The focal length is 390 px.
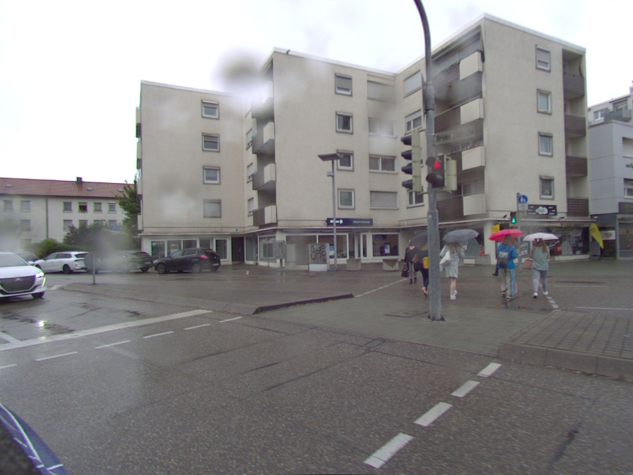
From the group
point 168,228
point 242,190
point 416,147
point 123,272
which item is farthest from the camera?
point 242,190

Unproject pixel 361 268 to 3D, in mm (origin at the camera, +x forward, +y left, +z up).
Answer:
(21219, -2412, -1629)

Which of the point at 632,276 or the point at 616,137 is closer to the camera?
the point at 632,276

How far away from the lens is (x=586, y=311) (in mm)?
7957

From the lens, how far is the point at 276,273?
2207 cm

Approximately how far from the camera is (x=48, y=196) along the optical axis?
5879cm

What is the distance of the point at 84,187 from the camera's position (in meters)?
64.0

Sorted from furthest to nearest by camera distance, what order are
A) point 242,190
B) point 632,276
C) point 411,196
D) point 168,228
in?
1. point 242,190
2. point 168,228
3. point 411,196
4. point 632,276

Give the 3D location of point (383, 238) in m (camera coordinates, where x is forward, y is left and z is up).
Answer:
(32.80, -5.61, -0.12)

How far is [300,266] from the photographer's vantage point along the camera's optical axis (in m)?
22.2

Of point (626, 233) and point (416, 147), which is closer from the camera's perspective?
point (416, 147)

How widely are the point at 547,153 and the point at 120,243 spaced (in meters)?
42.1

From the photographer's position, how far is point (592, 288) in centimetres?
1123

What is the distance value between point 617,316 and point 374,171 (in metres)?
24.5

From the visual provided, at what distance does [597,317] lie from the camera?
6528mm

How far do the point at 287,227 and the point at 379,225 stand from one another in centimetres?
750

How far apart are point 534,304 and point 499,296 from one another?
0.95 m

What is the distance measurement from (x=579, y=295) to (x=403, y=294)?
4573 millimetres

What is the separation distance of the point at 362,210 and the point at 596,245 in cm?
1629

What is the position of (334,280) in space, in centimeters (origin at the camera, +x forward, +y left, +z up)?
(1682, -76, -180)

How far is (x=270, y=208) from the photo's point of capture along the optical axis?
26.8m

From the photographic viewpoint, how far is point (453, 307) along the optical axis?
9.83 metres

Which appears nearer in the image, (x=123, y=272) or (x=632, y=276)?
(x=632, y=276)
